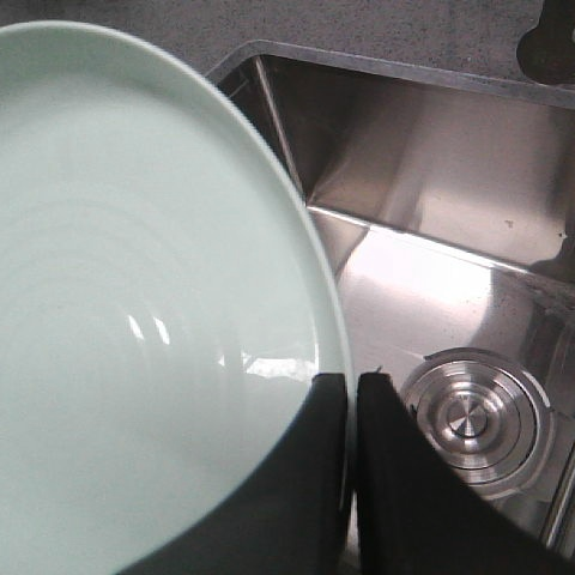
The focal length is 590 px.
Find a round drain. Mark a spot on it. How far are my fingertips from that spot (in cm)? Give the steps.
Where the fingertips would meet: at (353, 414), depth ~ 12.0 cm
Round drain: at (474, 415), depth ~ 50.9 cm
Forward = object depth - fingertip depth = 50.9 - 12.0 = 38.9 cm
Right of the fingertips ~ 10.5 cm
Down from the fingertips ~ 9.7 cm
Distance = sqrt(forward**2 + right**2 + down**2) = sqrt(38.9**2 + 10.5**2 + 9.7**2) = 41.4 cm
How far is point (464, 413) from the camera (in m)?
0.512
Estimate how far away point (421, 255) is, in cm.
62.6
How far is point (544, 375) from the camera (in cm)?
52.2
